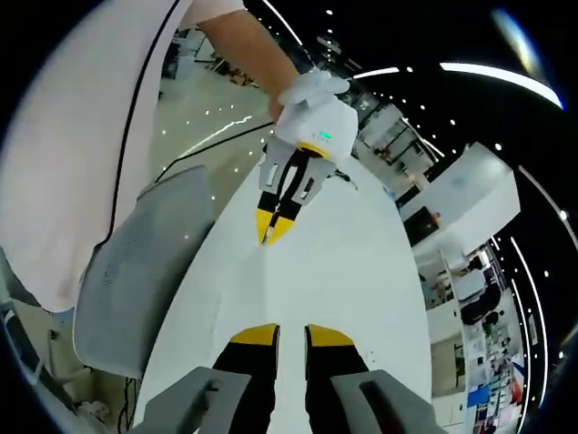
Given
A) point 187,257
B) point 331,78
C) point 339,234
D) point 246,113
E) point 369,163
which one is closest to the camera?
point 331,78

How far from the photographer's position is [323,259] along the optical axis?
615 mm

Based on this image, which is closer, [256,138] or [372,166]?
[256,138]

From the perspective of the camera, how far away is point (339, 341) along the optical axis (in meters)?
0.078

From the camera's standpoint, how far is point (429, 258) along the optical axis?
225.4 centimetres

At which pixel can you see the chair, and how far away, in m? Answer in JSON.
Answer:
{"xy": [135, 273], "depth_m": 0.235}

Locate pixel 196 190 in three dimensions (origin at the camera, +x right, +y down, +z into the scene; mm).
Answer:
(-207, -62, 394)

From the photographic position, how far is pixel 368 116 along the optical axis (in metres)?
4.972

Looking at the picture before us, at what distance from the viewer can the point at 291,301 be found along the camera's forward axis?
17.93 inches

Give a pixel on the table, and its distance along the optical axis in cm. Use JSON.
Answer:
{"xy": [352, 273], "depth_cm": 65.7}

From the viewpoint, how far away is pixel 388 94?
4.310 metres

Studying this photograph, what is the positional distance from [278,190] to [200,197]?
0.901 feet

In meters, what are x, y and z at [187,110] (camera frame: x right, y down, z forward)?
(-1.582, -1.726, 2.405)

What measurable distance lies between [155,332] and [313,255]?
496 mm

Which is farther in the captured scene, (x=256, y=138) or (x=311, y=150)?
(x=256, y=138)

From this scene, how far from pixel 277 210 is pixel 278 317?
0.300 meters

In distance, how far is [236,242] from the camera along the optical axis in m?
0.480

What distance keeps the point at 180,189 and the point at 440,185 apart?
352.2 centimetres

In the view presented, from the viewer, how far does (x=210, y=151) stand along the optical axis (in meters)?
2.177
